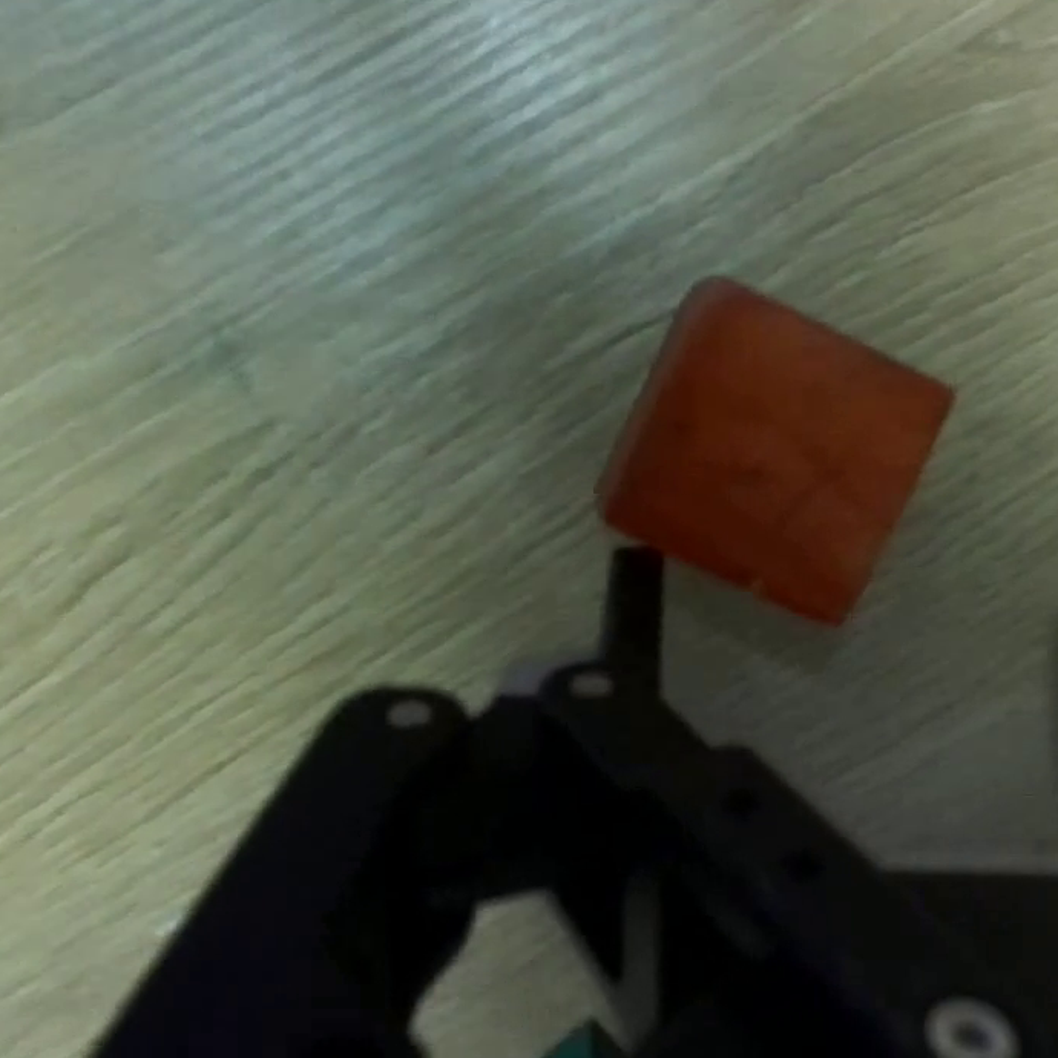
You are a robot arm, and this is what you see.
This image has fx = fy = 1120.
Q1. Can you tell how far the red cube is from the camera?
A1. Approx. 16.1 centimeters.

